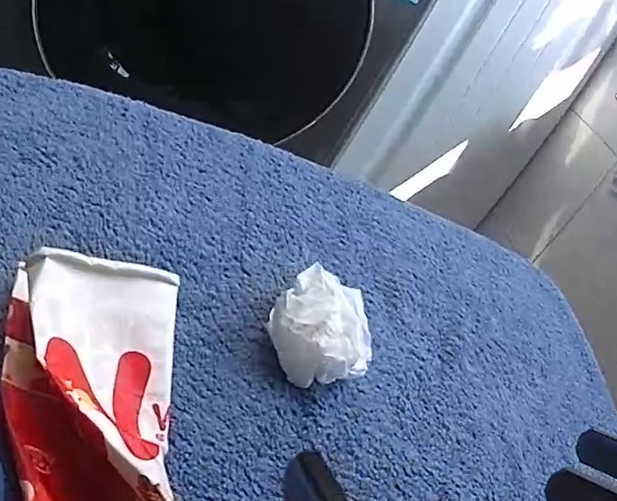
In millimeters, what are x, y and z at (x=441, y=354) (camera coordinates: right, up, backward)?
(85, -62, -333)

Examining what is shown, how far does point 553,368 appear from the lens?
1.349ft

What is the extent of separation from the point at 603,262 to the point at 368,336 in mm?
819

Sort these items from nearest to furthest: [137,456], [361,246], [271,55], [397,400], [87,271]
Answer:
[137,456]
[87,271]
[397,400]
[361,246]
[271,55]

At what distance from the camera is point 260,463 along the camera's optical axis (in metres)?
0.206

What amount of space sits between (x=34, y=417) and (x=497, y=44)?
965mm

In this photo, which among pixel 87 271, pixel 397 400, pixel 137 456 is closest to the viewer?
pixel 137 456

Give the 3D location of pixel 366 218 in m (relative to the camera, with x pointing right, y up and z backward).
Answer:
(0.043, 0.023, -0.399)

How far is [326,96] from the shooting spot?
33.27 inches

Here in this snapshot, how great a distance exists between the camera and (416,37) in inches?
33.87

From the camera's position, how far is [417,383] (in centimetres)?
29.6

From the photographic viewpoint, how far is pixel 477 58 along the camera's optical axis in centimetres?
91.4

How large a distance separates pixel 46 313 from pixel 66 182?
0.377 feet

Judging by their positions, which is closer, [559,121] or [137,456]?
[137,456]

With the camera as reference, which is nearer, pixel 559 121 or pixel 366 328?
pixel 366 328

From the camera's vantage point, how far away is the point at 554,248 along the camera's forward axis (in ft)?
3.336

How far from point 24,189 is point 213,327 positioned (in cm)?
11.6

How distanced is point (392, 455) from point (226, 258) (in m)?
0.130

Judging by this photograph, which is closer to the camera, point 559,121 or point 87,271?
point 87,271

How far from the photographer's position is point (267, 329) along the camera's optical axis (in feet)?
0.867

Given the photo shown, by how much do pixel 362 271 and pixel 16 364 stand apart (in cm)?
22.8

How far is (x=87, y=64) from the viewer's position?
712 mm

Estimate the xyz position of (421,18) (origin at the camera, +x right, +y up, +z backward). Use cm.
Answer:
(20.4, 37.2, -82.9)
